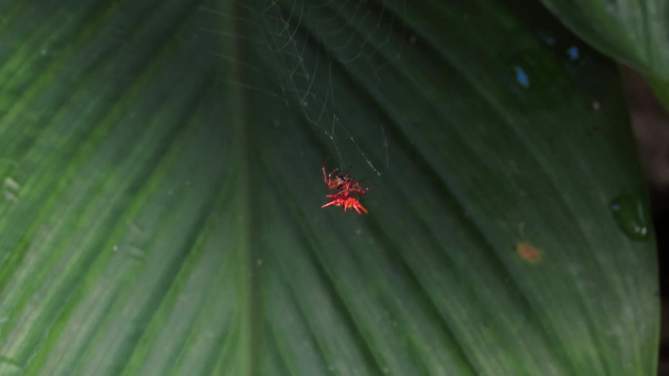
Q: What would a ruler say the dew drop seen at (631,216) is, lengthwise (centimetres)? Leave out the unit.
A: 1.1
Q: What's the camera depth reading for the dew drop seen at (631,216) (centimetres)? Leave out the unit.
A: 10.5
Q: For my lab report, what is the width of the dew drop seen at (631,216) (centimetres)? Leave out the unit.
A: 0.7
